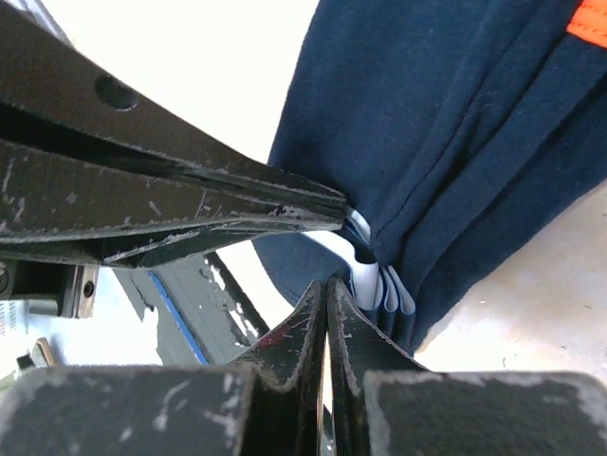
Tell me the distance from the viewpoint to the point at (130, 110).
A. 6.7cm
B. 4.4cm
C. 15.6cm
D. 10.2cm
D

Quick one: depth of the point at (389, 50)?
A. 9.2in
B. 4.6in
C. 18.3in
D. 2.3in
B

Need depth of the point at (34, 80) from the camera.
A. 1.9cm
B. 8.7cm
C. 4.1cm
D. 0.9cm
B

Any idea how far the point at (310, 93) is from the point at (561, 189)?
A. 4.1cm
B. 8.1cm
B

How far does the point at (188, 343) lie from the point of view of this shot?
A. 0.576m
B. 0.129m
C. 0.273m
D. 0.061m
C

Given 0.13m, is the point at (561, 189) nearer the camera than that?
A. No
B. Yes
B

